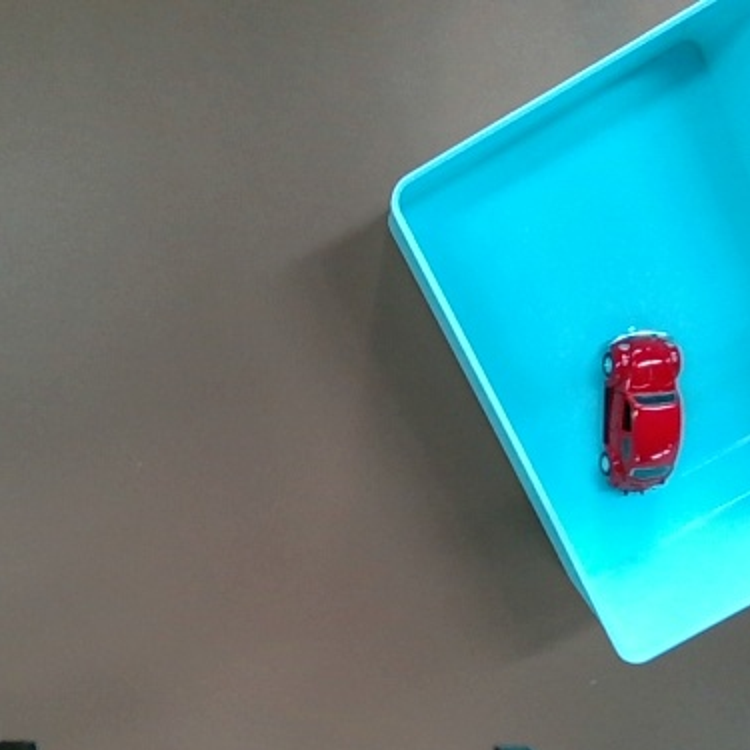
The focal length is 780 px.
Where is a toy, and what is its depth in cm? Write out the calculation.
Position in the image: (641, 361)
Opposite edges: (640, 491), (644, 333)
Span in pixels = √((644 - 640)² + (491 - 333)²) = 158 px
True span ≈ 10.7 cm
Depth = focal length × true span / span in pixels = 780 × 10.7 / 158 = 52.8 cm
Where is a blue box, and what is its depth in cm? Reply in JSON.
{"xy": [693, 191], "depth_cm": 49.0}
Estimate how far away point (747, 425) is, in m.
0.53
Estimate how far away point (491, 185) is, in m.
0.49
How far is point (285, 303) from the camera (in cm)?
50.0
